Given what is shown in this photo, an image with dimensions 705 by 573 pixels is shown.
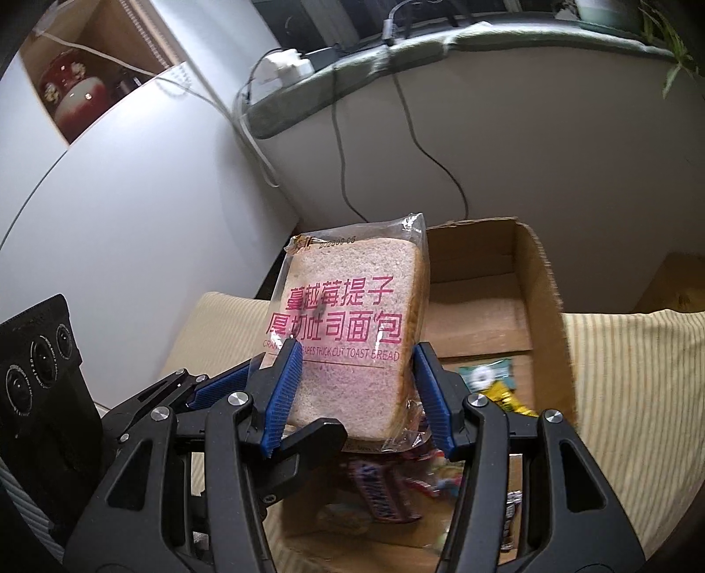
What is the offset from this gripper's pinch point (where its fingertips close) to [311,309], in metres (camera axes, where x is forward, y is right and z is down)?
(0.002, -0.022, -0.021)

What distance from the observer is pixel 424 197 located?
0.492 metres

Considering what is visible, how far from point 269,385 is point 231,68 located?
2.259 feet

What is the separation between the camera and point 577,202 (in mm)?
354

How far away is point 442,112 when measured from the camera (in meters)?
0.343

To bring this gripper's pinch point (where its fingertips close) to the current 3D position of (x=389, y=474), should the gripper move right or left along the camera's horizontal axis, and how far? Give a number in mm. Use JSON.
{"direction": "right", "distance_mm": 20}

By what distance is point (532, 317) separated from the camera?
0.181 meters

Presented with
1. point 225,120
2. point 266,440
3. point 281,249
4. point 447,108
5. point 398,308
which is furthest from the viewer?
point 281,249

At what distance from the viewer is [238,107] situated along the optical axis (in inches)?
18.74

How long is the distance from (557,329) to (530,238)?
0.073 m

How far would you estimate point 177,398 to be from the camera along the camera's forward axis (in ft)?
0.376

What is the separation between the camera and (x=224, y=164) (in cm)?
49.8

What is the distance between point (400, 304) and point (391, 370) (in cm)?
2.9

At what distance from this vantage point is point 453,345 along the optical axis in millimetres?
211

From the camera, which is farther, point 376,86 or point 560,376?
point 376,86

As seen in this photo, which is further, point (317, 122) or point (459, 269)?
point (317, 122)

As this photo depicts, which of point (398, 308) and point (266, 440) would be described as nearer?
point (266, 440)

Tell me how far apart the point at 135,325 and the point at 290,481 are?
18.34 inches

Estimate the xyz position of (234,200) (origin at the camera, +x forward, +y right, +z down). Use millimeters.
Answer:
(530, -260, -168)

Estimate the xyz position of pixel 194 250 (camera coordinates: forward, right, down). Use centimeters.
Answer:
(46.3, -31.3, -5.4)

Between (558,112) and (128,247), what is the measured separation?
72.0cm

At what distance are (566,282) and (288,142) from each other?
702 millimetres

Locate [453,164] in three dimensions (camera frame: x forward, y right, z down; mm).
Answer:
(415, 170, -194)

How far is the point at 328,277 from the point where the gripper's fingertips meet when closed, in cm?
4.1

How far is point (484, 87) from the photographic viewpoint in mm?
284

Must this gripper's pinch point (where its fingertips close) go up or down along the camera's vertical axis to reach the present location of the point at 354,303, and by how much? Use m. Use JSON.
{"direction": "up", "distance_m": 0.025}

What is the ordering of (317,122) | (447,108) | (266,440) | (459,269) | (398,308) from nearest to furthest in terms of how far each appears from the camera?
(266,440), (398,308), (459,269), (447,108), (317,122)
